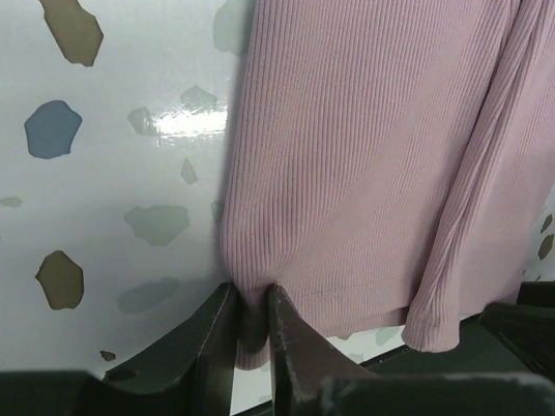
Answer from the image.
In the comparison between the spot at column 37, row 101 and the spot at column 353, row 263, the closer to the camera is the spot at column 37, row 101.
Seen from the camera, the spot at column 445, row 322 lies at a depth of 18.2 cm.
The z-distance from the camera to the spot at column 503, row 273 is 22.6 cm.
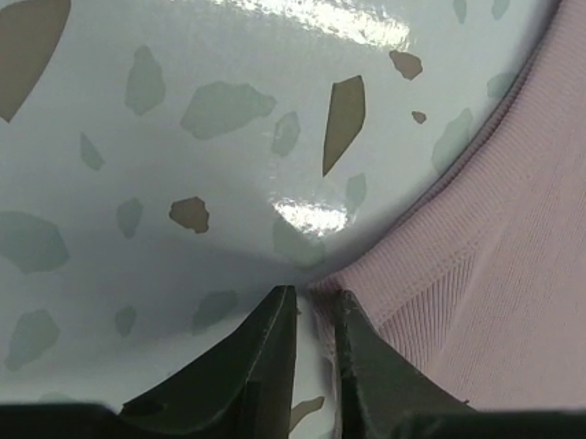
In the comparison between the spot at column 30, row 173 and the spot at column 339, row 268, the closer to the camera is the spot at column 30, row 173.
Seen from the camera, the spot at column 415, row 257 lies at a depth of 16.1 cm.
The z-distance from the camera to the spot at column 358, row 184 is 15.0 cm.
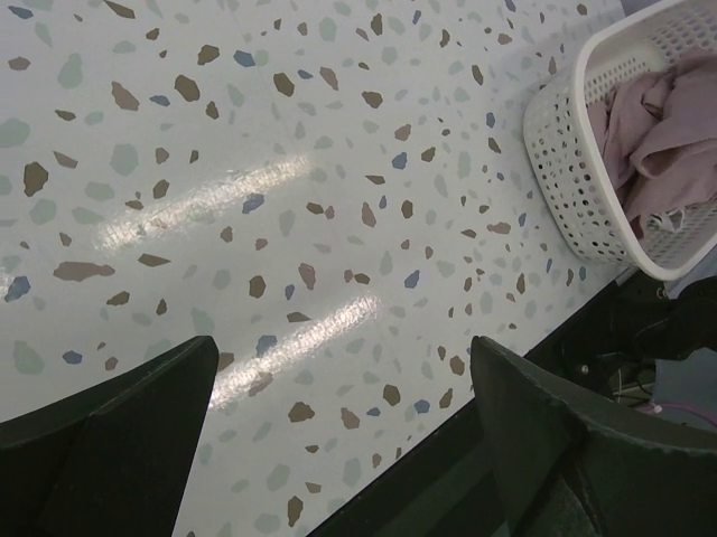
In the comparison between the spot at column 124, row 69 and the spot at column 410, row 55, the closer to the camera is the spot at column 124, row 69.
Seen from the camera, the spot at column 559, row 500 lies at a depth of 8.2 cm.
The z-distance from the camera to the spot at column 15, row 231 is 24.9 cm.
